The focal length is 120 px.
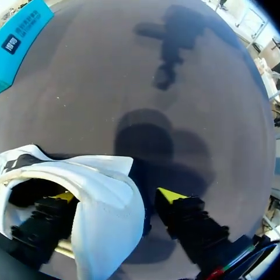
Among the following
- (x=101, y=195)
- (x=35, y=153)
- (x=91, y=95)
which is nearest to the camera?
(x=101, y=195)

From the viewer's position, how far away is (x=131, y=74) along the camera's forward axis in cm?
15.6

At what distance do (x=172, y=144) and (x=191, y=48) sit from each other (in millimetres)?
179

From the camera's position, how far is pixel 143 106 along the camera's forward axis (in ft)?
0.499

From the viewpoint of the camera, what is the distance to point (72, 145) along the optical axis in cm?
14.6

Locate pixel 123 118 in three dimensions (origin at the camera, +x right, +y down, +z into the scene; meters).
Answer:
(-0.020, -0.026, 0.150)

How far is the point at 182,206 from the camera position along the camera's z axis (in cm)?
6.8

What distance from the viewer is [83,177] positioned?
0.227 ft

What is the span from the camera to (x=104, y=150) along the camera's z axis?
0.481 ft

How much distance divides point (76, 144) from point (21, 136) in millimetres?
130

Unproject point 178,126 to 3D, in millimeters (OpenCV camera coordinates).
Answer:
(49, -17, 150)

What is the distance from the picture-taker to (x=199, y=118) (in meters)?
0.152

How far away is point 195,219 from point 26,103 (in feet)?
0.948

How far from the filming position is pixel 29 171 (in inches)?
2.13

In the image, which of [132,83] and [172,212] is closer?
[172,212]

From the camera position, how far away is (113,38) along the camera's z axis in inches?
6.47

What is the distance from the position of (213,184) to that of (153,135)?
0.366 ft

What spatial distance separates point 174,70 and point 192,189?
6.57 inches

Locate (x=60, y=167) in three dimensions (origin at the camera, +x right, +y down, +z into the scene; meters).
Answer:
(-0.054, 0.019, 0.071)

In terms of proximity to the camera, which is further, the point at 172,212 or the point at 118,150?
the point at 118,150

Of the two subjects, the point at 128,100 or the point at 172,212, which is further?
the point at 128,100

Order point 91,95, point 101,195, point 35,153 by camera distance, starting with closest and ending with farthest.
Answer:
point 101,195 < point 35,153 < point 91,95

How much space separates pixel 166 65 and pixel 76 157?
18.3cm
